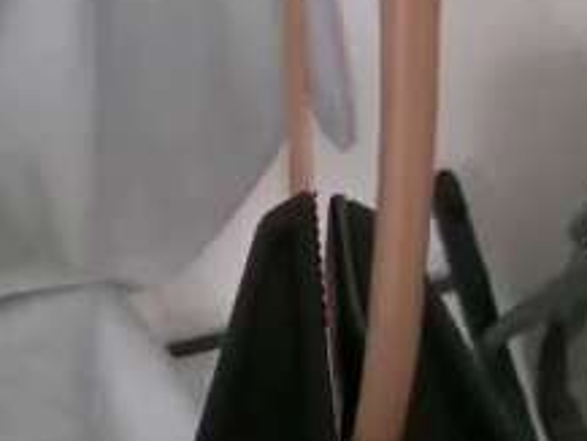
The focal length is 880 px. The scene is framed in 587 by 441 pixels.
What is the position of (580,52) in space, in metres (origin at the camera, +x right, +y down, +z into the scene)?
(0.366, -0.214, 1.137)

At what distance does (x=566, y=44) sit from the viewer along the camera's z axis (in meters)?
1.14

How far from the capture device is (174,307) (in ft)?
3.31

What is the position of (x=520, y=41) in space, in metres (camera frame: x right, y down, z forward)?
(0.292, -0.229, 1.143)

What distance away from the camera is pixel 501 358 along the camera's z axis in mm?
1010

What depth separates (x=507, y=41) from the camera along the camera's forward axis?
114.3 centimetres

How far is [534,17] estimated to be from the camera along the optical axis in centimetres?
115.2

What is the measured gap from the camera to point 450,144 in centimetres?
109.8

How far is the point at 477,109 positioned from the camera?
111.9 centimetres

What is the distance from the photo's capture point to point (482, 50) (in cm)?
114.1

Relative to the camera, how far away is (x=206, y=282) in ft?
3.35

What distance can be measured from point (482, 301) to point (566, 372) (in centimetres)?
19.3

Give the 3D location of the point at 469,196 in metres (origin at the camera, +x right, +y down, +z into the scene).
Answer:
(0.216, -0.030, 1.086)
